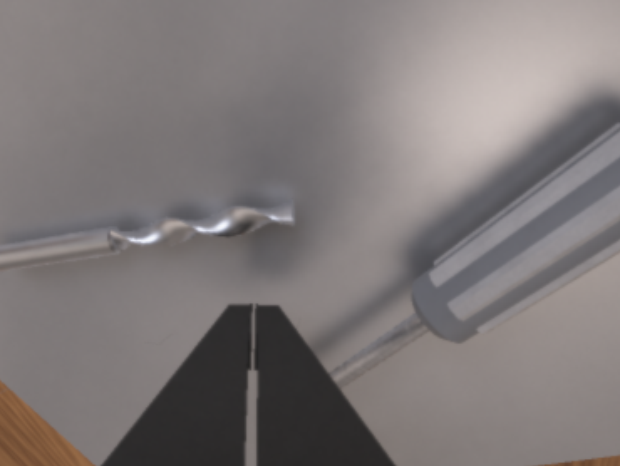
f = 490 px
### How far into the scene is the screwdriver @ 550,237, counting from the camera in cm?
11.5 centimeters

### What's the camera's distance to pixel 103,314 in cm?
16.7 centimeters

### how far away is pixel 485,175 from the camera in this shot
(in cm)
13.0 centimeters

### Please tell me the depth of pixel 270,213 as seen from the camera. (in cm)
13.2 centimeters

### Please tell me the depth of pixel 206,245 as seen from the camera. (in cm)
14.8 centimeters

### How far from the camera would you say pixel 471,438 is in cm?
18.9 centimeters

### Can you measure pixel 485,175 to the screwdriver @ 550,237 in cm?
2.4 centimeters

